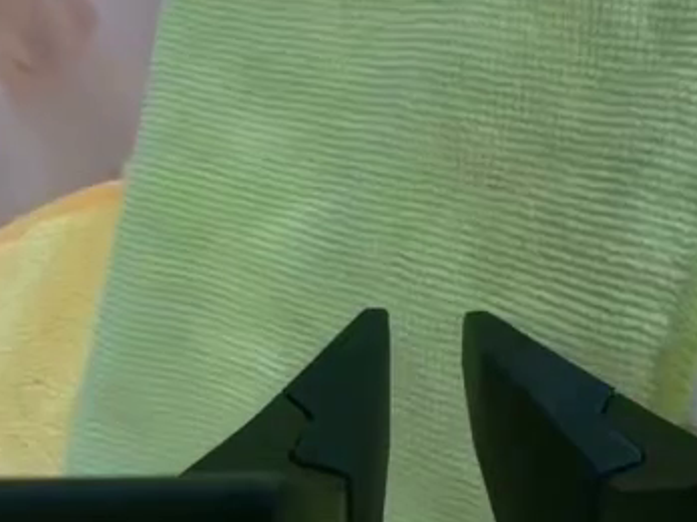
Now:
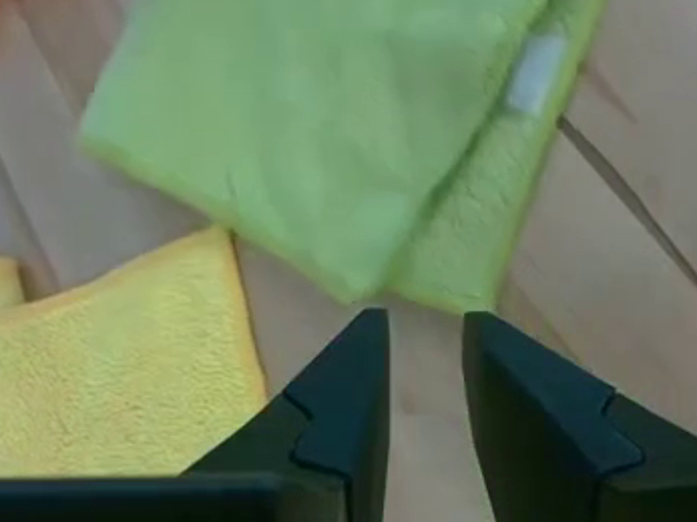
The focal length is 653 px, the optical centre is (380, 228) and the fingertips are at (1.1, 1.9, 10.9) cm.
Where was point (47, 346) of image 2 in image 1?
out of view
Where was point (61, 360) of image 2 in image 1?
out of view
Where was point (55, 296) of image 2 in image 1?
out of view
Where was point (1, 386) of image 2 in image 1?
out of view
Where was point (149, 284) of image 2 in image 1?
[62, 238]
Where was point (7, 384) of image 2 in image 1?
out of view
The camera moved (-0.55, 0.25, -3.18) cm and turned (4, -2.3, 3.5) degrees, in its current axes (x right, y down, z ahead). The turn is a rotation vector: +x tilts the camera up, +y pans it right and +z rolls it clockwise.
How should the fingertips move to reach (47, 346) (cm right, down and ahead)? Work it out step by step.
Same point in image 1: out of view, so can't triangulate
Depth by eye ≈ 23.5 cm
Right of the camera = (x − centre x) × depth ÷ focal length = (47 − 380) × 23.5 ÷ 653 = -12.0 cm
Down from the camera = (y − centre y) × depth ÷ focal length = (346 − 228) × 23.5 ÷ 653 = 4.2 cm
From the fingertips = (right, down, depth) − fingertips = (-12.0, 4.2, 23.5) − (1.1, 1.9, 10.9) = (-13.1, 2.3, 12.6) cm
Between the fingers? no
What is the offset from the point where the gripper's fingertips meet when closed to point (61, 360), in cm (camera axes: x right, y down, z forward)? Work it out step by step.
Same point in image 1: out of view, so can't triangulate
Depth by eye ≈ 23.3 cm
Right of the camera = (x − centre x) × depth ÷ focal length = (61 − 380) × 23.3 ÷ 653 = -11.4 cm
Down from the camera = (y − centre y) × depth ÷ focal length = (360 − 228) × 23.3 ÷ 653 = 4.7 cm
From the fingertips = (right, down, depth) − fingertips = (-11.4, 4.7, 23.3) − (1.1, 1.9, 10.9) = (-12.5, 2.8, 12.4) cm
Between the fingers? no
